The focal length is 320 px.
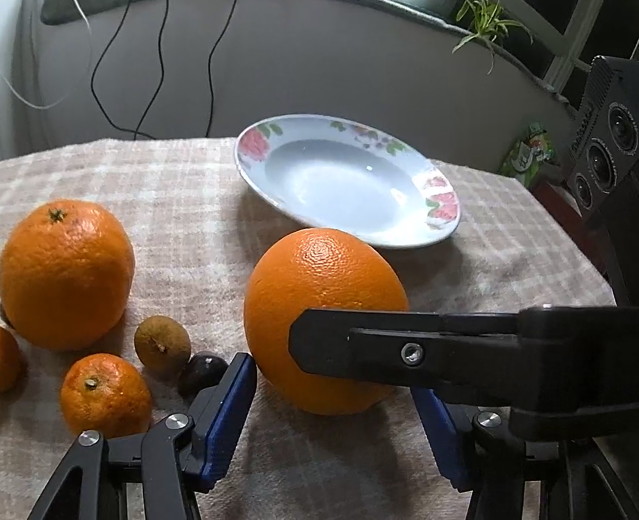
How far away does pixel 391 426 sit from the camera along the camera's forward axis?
133 mm

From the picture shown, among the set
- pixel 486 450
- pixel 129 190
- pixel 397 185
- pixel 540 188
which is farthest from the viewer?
pixel 540 188

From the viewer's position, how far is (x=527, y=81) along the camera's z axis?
24.10 inches

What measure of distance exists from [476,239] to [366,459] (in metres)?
0.23

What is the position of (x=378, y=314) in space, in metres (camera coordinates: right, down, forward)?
(0.015, 0.014, 0.080)

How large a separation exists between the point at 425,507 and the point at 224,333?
0.422 ft

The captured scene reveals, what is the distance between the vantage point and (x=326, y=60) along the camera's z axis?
499 mm

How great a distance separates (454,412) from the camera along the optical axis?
77 mm

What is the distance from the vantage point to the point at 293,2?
15.84 inches

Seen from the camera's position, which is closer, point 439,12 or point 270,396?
point 270,396

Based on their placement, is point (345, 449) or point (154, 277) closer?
point (345, 449)

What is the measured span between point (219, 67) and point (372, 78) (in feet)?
0.95

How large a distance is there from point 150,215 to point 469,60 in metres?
0.70

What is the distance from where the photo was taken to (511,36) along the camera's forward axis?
1.20 meters

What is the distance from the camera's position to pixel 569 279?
0.919ft

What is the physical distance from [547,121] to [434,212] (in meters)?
0.87

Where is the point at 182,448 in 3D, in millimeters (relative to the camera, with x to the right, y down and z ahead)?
(-36, 48, 67)

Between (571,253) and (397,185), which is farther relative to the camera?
(571,253)

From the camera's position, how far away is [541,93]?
0.65 metres

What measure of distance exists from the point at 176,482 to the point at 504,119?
0.94 m

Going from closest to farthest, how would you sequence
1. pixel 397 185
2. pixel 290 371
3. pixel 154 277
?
pixel 290 371 < pixel 154 277 < pixel 397 185

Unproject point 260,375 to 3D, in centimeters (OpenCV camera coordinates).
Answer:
(-2.8, 5.3, 14.0)

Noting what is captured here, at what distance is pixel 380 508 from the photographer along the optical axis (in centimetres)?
10.4
